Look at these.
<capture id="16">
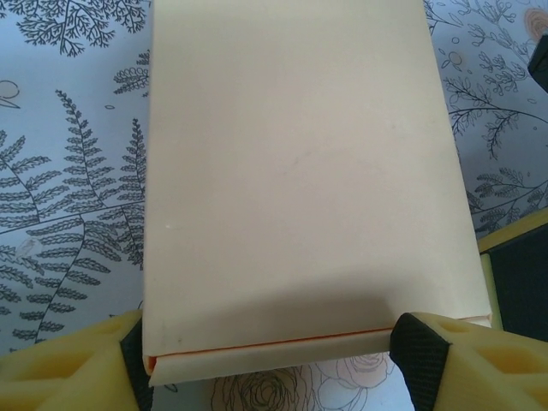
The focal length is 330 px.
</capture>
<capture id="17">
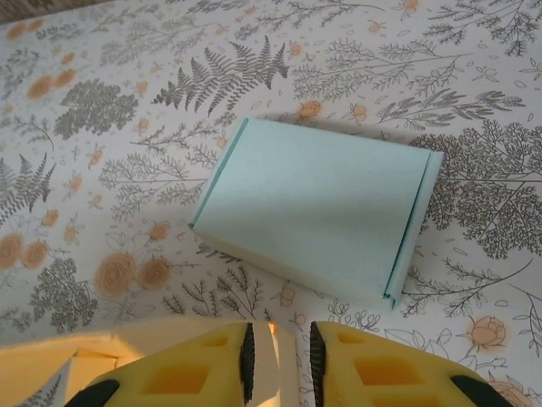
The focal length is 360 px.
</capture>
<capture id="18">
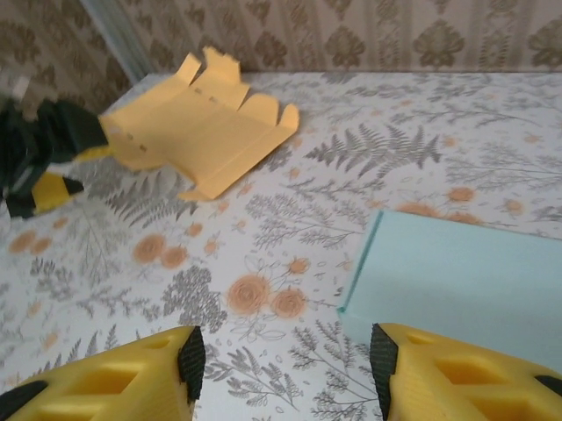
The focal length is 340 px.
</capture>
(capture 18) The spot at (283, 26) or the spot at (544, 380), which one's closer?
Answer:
The spot at (544, 380).
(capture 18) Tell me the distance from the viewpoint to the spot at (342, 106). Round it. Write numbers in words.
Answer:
Forty-nine centimetres.
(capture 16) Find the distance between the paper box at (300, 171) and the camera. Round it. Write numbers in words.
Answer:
Ten centimetres.
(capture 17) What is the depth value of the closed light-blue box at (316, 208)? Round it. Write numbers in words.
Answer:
Twenty-three centimetres.
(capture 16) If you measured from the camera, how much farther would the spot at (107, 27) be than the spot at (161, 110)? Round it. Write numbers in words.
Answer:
Four centimetres.
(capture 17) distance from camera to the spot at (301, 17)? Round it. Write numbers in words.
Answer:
Thirty-eight centimetres.
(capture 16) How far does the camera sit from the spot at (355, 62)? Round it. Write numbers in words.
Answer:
Eleven centimetres.
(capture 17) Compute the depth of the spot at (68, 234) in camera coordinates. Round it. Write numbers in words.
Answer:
Thirty-five centimetres.
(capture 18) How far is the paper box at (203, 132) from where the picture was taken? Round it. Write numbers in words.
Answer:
Fifty-three centimetres.
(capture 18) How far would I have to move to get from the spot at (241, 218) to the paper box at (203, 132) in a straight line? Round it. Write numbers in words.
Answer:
Twenty-one centimetres.
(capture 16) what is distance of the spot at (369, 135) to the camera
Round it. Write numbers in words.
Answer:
Eleven centimetres.
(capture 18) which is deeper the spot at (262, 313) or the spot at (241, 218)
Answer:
The spot at (241, 218).
